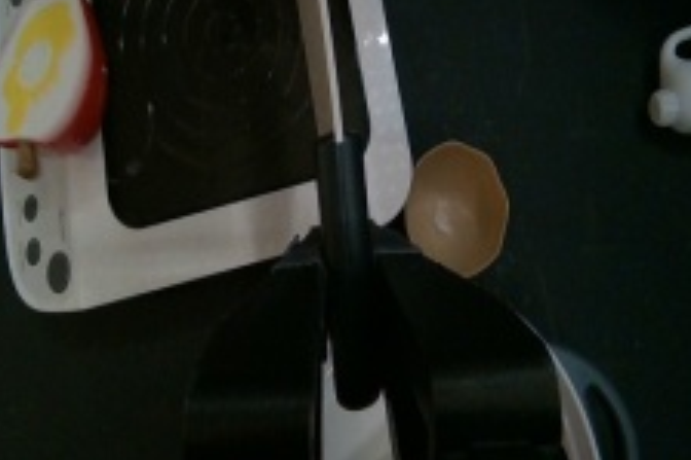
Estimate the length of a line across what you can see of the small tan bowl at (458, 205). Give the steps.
Real size: about 4.2 cm
Edges: (408, 197), (507, 220)
Size in pixels = sqrt((507 - 408)^2 + (220 - 197)^2) = 102 px
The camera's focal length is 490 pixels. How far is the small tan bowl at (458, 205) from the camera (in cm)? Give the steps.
Distance from the camera = focal length * real size / size in pixels = 490 * 4.2 / 102 = 20.2 cm
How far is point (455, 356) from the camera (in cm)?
7.4
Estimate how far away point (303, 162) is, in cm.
20.1
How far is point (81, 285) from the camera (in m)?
0.194
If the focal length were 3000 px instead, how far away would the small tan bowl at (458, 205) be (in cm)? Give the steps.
Distance from the camera = focal length * real size / size in pixels = 3000 * 4.2 / 102 = 123.5 cm
